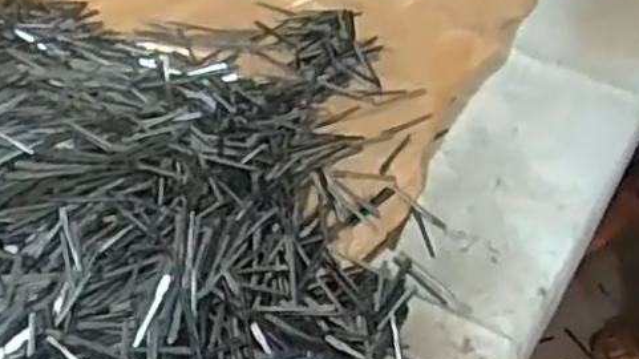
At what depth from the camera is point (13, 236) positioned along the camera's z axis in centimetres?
63.0

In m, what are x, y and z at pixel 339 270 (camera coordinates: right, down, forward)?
(0.017, 0.082, 0.714)

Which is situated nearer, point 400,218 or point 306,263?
point 306,263

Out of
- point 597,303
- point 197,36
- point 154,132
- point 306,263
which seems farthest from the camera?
point 597,303

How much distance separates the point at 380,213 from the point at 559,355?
0.809 meters

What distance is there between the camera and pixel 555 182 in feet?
2.798

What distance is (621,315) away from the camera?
1.564 metres

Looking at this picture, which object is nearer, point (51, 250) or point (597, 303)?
point (51, 250)

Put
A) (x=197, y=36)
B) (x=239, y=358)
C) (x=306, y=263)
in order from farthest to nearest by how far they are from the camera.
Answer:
(x=197, y=36)
(x=306, y=263)
(x=239, y=358)

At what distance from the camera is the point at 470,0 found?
3.647 ft

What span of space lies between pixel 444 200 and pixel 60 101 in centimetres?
39.6

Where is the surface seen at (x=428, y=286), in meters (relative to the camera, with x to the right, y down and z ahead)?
(0.097, 0.098, 0.729)

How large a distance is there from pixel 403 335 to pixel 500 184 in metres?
0.238

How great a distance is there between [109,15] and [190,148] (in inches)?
12.54

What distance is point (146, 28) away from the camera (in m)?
0.985

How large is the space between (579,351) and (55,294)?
1.127 meters

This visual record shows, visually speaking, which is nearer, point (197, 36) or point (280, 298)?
point (280, 298)

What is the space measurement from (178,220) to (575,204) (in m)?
0.405

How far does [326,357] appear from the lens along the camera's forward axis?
65.3 cm

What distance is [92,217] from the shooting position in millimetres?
654

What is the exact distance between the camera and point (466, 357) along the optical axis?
0.677 meters

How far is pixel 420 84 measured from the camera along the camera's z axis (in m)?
0.948

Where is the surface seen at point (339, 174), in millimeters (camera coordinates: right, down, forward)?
(18, -4, 816)
